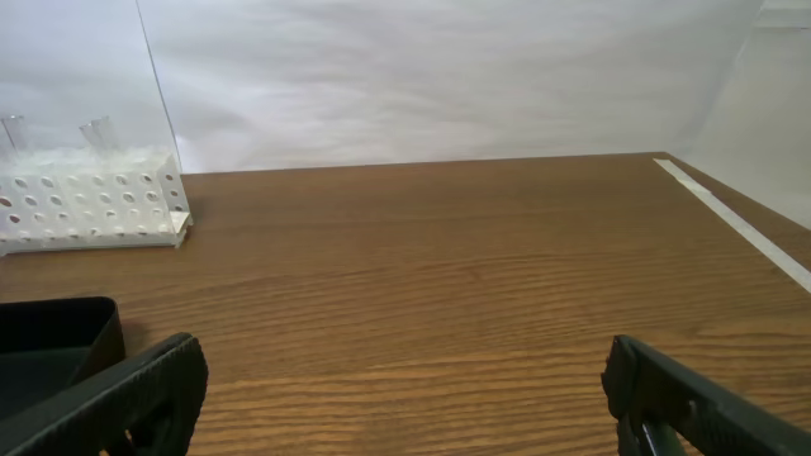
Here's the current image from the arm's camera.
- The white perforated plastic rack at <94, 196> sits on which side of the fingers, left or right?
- left
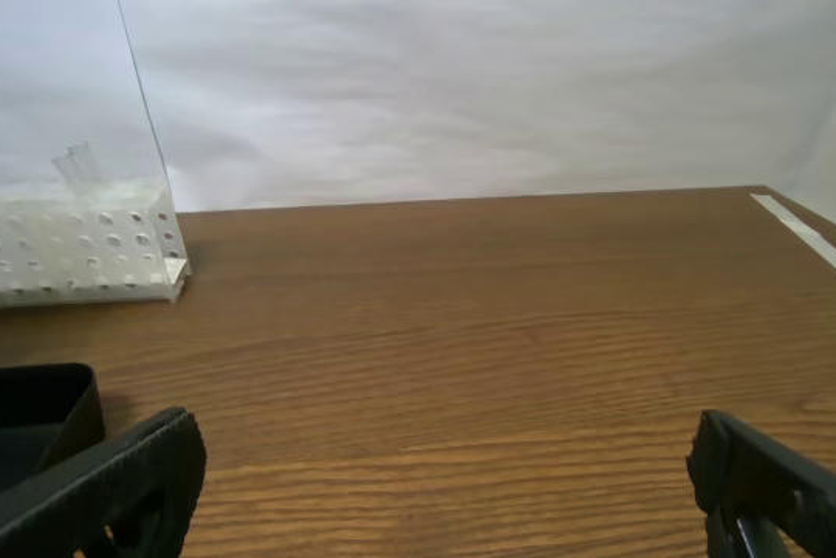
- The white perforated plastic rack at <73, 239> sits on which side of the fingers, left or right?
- left
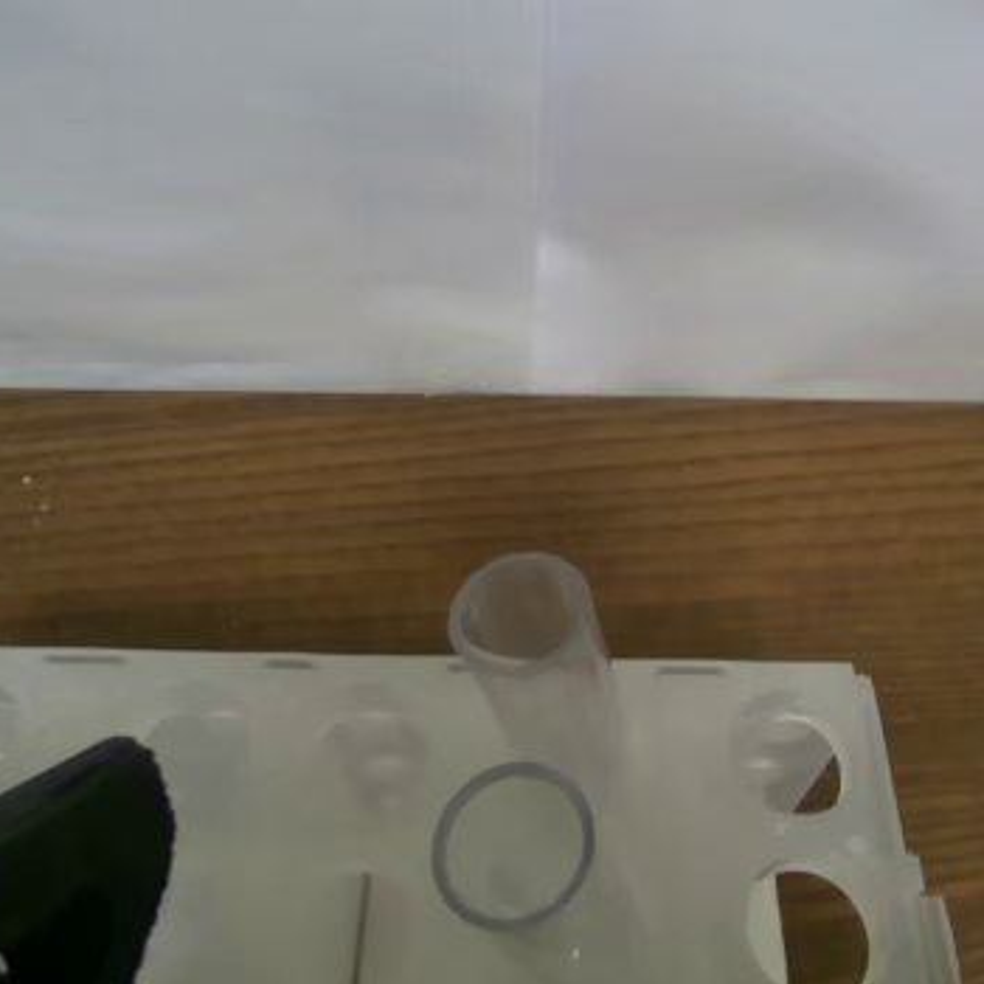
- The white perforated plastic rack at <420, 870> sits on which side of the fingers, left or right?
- left
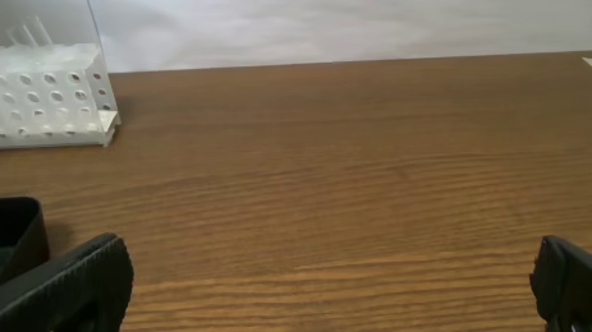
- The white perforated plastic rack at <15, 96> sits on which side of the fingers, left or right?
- left
